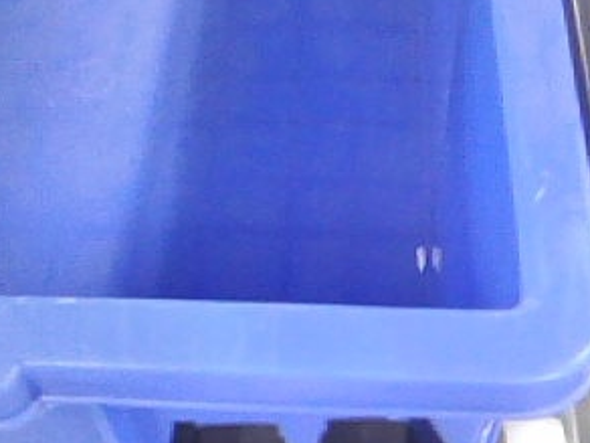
closer to camera (the spot at pixel 128,146 vs the spot at pixel 219,385) = spot at pixel 219,385
the spot at pixel 360,435 z distance from camera (inches) = 4.1
the spot at pixel 489,79 distance from viewpoint (inches) = 10.1
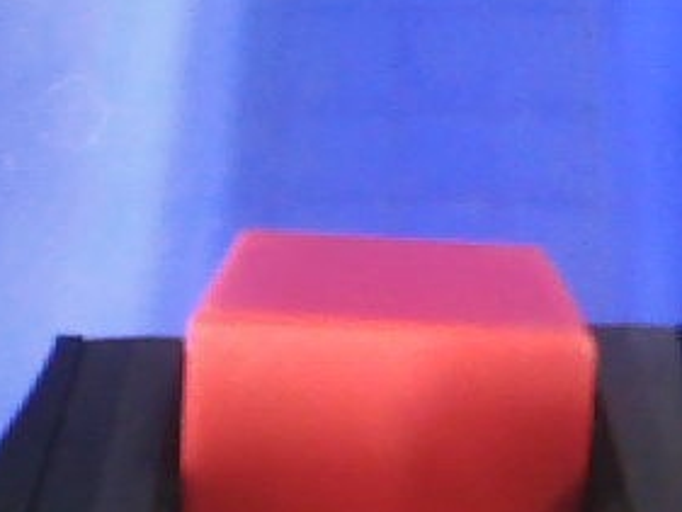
closer to camera (the spot at pixel 498,15 vs the spot at pixel 341,343) = spot at pixel 341,343
the spot at pixel 600,90 z distance from camera (inches) = 13.8
the spot at pixel 132,93 distance from viewpoint (inches) = 14.2
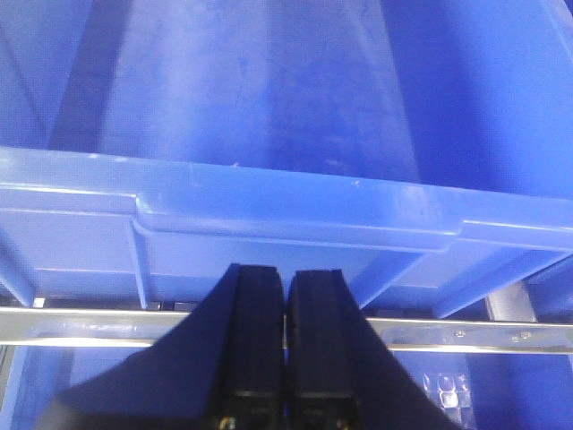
closer to camera (the spot at pixel 304,275 vs the spot at pixel 138,122) = spot at pixel 304,275
the spot at pixel 369,275 z distance from camera (inches) = 9.8
the spot at pixel 237,93 distance from viewpoint (inches) = 16.2
